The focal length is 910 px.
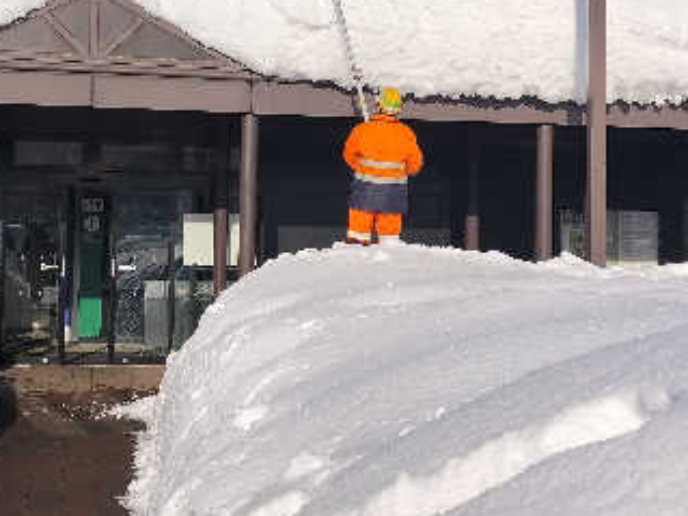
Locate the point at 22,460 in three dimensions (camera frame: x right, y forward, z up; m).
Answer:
(-2.27, 6.57, -1.42)

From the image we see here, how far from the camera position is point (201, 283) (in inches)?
490

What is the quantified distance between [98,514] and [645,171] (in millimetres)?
12181

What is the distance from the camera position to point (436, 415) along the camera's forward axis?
237 cm

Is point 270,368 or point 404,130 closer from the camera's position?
point 270,368

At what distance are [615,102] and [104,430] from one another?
8.28 m

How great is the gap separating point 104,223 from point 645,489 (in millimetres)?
11663

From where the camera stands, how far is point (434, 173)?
1445cm

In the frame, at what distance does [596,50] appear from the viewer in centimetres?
1081

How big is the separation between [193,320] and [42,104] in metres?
3.24

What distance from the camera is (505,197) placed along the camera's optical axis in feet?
48.6

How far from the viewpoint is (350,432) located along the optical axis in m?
2.54

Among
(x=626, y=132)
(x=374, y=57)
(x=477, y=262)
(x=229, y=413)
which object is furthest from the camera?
(x=626, y=132)

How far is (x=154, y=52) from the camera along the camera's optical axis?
11.1 m

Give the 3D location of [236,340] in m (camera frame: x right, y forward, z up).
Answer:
(-0.57, 4.84, -0.42)

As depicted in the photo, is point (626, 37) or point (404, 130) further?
point (626, 37)

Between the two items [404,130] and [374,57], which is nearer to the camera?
[404,130]

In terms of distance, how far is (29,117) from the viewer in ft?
39.8

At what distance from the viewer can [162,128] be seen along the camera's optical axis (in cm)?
1248

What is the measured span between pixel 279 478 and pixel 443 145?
12237mm

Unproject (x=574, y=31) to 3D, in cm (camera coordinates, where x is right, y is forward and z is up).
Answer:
(325, 1270, 320)

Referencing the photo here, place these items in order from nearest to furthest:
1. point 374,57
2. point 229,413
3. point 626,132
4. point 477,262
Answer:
point 229,413
point 477,262
point 374,57
point 626,132

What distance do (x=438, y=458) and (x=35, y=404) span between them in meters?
7.42
